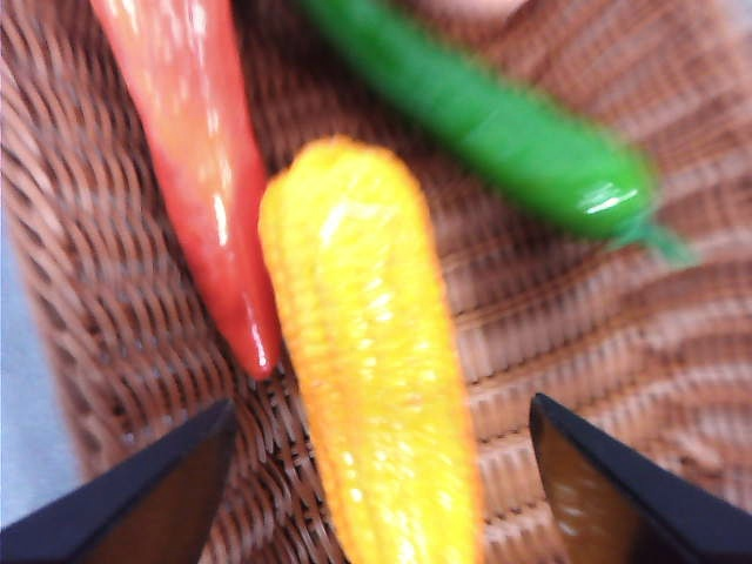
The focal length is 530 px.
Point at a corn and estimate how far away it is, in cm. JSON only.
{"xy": [370, 364], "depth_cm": 13.8}
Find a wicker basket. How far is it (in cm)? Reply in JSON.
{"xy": [564, 351], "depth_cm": 18.6}
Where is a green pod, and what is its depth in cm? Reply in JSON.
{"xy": [507, 129], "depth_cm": 16.6}
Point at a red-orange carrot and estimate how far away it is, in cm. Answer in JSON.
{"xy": [199, 153], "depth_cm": 15.8}
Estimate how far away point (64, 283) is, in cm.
13.7
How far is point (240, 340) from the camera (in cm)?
16.5
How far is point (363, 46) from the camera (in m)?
0.176
